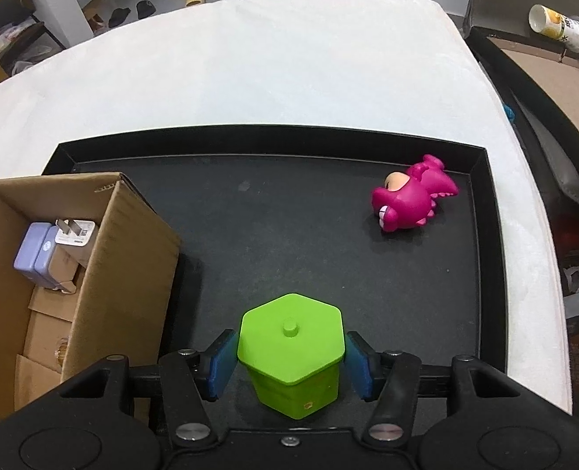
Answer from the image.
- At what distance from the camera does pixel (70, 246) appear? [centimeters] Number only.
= 20.1
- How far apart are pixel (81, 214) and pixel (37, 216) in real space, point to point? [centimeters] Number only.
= 6.5
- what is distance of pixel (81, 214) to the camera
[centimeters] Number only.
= 20.1
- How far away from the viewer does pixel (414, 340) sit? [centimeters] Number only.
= 20.0
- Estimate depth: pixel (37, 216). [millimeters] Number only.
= 216
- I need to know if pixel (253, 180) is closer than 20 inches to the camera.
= Yes
